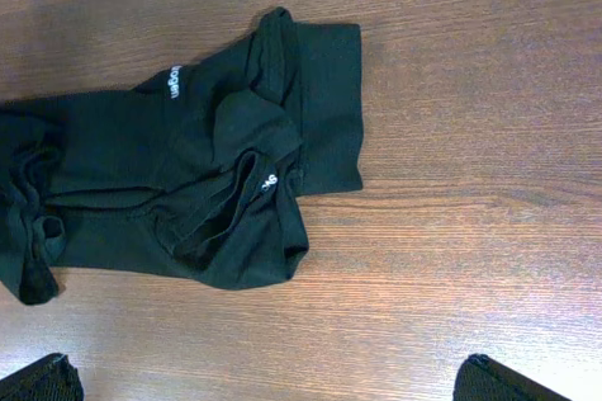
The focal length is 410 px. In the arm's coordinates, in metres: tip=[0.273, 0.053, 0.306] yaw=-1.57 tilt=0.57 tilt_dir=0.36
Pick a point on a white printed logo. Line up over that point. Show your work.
White printed logo: pixel (176, 67)
Where the gripper would land: (340, 294)
Error right in the picture: about -0.171 m
Error up in the picture: about 0.243 m
Picture right, in the arm's axes = (cos(yaw), sin(yaw)) = (cos(-1.57), sin(-1.57)) = (0.001, -1.000)
Picture up, in the arm's axes = (-sin(yaw), cos(yaw)) = (1.000, 0.001)
Move = error right * picture right + error up * picture up = -0.171 * (0.001, -1.000) + 0.243 * (1.000, 0.001) = (0.243, 0.171) m
New position = tip + move = (0.273, 0.053) + (0.243, 0.171) = (0.516, 0.224) m
Length of the move = sqrt(0.243^2 + 0.171^2) = 0.297 m
Lined up before the move (within 0.02 m)? 0.297 >= 0.02, so no
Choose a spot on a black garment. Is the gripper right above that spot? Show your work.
Black garment: pixel (146, 178)
Where the gripper would land: (340, 294)
Error right in the picture: about -0.204 m
Error up in the picture: about 0.122 m
Picture right, in the arm's axes = (cos(yaw), sin(yaw)) = (cos(-1.57), sin(-1.57)) = (0.001, -1.000)
Picture up, in the arm's axes = (-sin(yaw), cos(yaw)) = (1.000, 0.001)
Move = error right * picture right + error up * picture up = -0.204 * (0.001, -1.000) + 0.122 * (1.000, 0.001) = (0.122, 0.204) m
New position = tip + move = (0.273, 0.053) + (0.122, 0.204) = (0.395, 0.257) m
Length of the move = sqrt(0.122^2 + 0.204^2) = 0.238 m
Lined up (within 0.02 m)? 0.238 >= 0.02, so no
